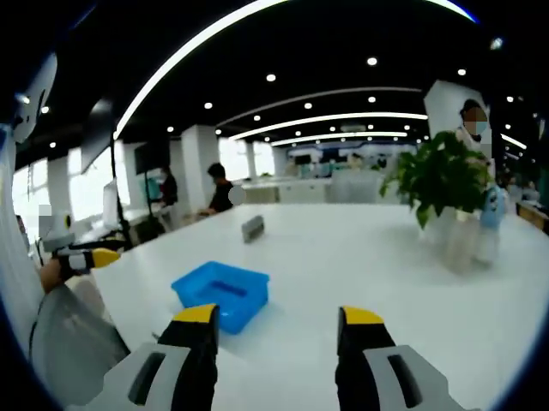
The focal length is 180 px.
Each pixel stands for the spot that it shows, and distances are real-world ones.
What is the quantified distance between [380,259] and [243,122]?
515.8cm

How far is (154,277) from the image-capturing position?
419 mm

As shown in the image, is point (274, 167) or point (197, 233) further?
point (274, 167)

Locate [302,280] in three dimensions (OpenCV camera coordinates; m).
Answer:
(0.056, 0.137, 0.381)

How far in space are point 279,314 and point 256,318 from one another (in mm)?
39

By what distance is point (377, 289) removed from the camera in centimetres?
30.0

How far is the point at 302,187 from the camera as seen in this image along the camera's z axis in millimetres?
2794

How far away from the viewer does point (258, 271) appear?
0.44 m

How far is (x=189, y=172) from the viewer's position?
374.7cm

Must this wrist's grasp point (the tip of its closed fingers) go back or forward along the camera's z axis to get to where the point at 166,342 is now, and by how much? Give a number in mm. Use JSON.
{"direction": "back", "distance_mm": 73}

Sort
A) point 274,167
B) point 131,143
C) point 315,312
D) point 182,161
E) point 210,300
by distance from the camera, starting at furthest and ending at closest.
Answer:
point 274,167 > point 182,161 > point 131,143 > point 210,300 > point 315,312

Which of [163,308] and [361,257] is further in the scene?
[361,257]

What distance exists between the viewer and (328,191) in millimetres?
2744

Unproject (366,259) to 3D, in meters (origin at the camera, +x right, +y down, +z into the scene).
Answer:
(0.231, 0.106, 0.420)

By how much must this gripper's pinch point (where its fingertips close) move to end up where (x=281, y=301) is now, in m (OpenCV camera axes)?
(0.005, 0.097, 0.194)

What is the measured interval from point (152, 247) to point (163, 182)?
199.0cm

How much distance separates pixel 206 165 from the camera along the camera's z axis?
3.70 metres

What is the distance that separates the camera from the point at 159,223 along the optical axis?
2.08 m

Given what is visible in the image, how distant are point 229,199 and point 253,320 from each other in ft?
6.24

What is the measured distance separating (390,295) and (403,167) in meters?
0.40

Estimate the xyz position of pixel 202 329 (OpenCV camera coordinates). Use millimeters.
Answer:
(-35, 53, 69)

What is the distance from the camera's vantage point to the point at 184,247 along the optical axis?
25.16 inches

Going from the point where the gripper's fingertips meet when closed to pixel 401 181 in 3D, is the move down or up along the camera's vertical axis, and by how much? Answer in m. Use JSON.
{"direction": "up", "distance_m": 0.177}

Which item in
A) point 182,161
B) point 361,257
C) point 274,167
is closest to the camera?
point 361,257

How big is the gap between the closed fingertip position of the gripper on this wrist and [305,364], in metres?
0.14

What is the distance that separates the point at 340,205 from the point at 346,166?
4346 millimetres

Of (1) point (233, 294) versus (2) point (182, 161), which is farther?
(2) point (182, 161)
